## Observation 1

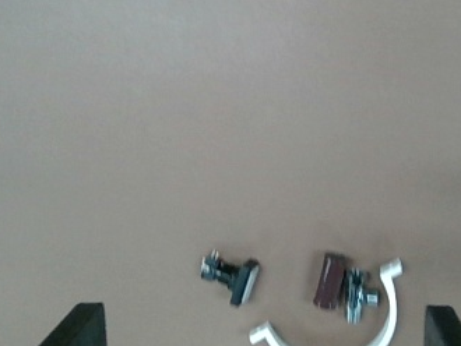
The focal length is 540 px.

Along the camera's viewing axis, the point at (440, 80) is 58 cm out.
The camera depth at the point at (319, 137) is 62 cm.
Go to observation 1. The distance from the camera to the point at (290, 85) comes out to 61 cm.
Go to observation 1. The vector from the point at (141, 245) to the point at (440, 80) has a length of 40 cm.
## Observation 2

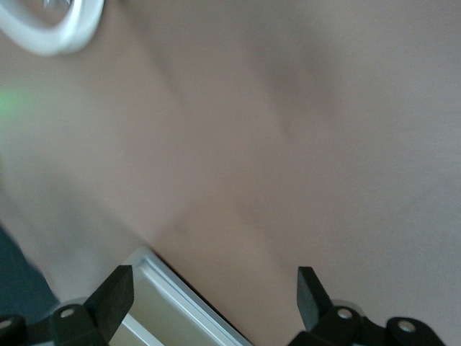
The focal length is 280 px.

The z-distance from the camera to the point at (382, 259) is 26 cm.
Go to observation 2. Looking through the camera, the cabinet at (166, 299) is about 42 cm away.
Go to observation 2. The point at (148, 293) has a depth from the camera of 42 cm.
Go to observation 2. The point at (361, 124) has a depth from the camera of 21 cm.
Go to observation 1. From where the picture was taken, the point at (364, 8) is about 58 cm away.
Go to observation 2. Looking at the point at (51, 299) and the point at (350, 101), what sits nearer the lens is the point at (350, 101).
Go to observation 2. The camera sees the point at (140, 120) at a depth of 30 cm.
